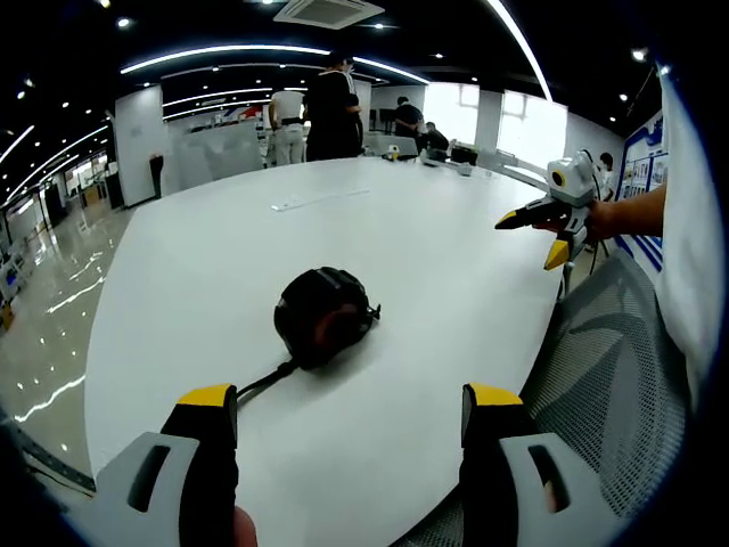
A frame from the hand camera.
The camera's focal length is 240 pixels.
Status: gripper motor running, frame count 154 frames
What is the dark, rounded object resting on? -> The white table
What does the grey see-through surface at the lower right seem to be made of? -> Mesh
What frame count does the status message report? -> 154 frames
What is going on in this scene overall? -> A gripper with yellow-tipped jaws is held over a white table with a dark, rounded object on it. Another gripper is held in a person's hand at the right. Behind the table, several people are in a large room with a dark ceiling and bright strip lights.
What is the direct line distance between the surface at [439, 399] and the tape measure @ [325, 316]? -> roughly 130 mm
